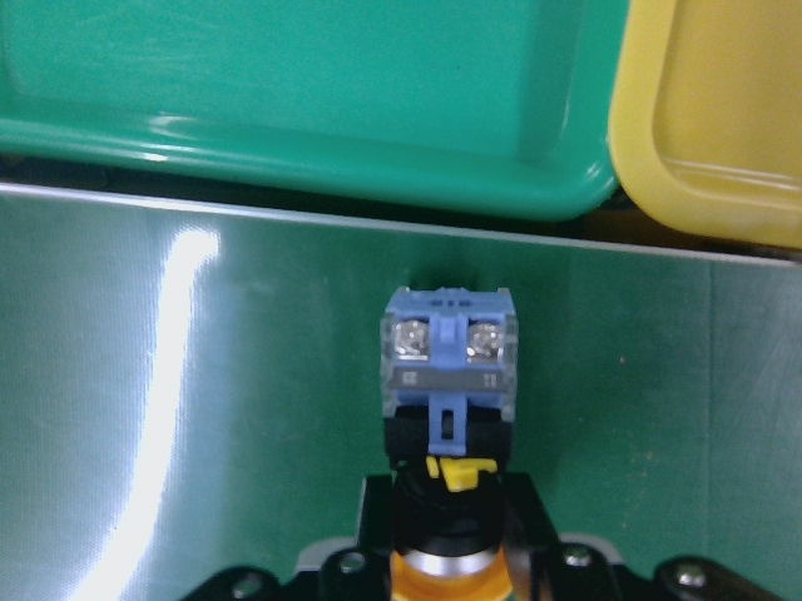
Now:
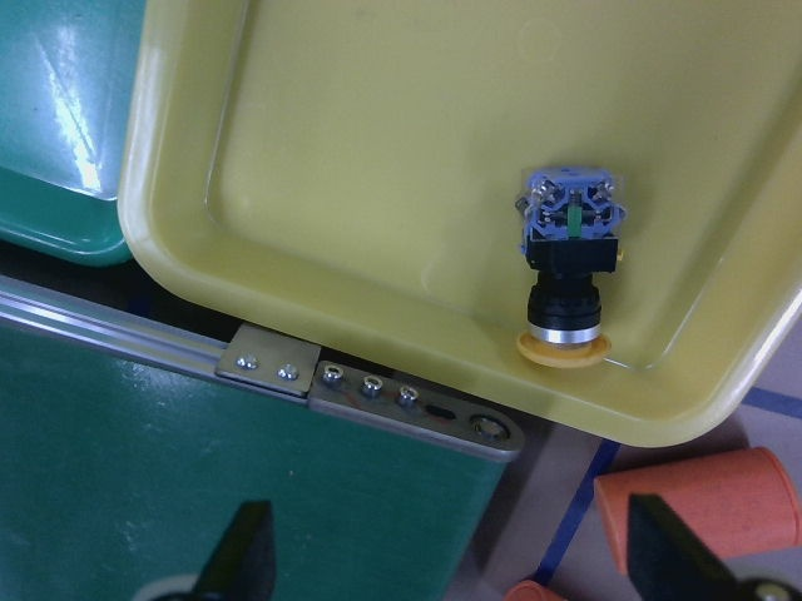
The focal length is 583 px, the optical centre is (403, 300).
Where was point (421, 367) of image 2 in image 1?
out of view
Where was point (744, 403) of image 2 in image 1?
out of view
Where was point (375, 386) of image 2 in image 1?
out of view
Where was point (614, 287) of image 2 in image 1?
out of view
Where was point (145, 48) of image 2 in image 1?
out of view
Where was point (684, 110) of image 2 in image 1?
out of view
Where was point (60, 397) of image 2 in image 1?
[646, 342]
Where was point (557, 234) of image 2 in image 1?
out of view
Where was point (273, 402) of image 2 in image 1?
out of view
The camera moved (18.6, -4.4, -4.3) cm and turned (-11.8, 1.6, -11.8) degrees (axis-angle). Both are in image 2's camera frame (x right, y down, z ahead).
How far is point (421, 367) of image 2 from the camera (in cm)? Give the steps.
Match in image 1: out of view, so can't triangulate
Depth ≈ 24.3 cm
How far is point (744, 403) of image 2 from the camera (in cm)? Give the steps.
Match in image 1: out of view, so can't triangulate
Depth ≈ 27.8 cm
